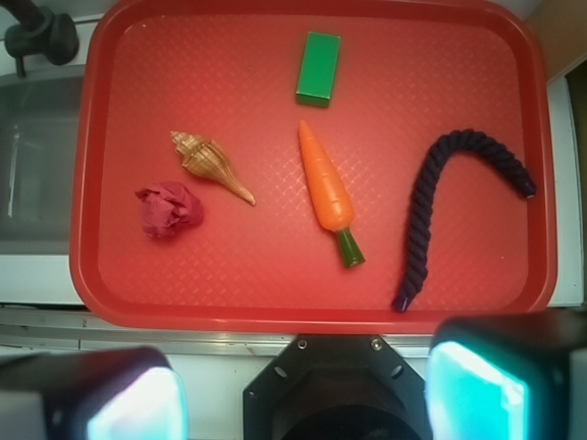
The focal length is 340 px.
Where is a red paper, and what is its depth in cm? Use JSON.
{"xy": [167, 210], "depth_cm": 24.9}
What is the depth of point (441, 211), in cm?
29.5
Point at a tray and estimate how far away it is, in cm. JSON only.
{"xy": [306, 289], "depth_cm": 28.6}
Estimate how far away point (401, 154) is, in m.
0.296
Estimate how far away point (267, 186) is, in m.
0.290
